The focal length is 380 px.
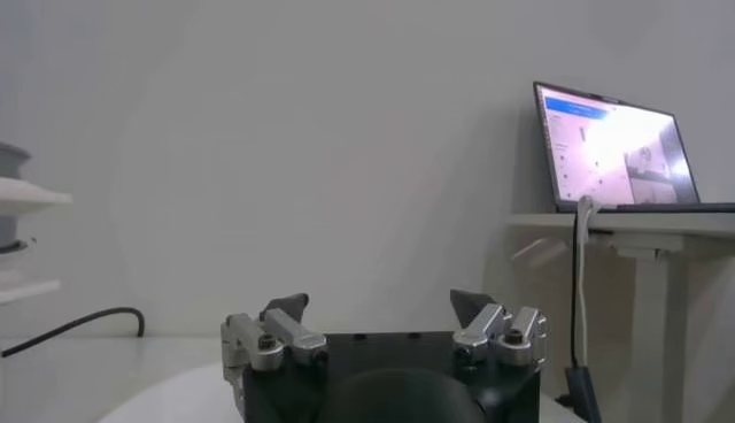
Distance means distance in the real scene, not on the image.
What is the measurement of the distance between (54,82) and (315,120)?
0.348m

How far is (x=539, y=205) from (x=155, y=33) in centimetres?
68.5

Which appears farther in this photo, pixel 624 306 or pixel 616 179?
pixel 616 179

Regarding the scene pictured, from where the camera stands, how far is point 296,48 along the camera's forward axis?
58.2cm

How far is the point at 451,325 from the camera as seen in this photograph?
0.662 m

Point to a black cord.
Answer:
[69, 324]

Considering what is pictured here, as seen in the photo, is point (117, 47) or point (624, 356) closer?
point (117, 47)

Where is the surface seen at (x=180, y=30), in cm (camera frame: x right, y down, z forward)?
(-27.2, -26.9, 53.8)

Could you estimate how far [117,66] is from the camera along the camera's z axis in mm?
517

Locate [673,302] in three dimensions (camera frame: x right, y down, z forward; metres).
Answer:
(0.414, 0.115, 0.510)

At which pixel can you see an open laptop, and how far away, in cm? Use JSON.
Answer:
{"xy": [613, 145], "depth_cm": 69.3}

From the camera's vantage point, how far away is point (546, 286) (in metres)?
0.631

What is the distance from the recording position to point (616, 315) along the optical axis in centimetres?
59.7

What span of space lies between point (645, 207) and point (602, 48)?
465 mm

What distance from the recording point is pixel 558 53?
71.8 centimetres

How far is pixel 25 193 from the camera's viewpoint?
0.230 meters

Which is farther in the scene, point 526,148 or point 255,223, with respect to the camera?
point 526,148

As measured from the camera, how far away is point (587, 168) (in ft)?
2.138

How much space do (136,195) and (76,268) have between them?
124mm
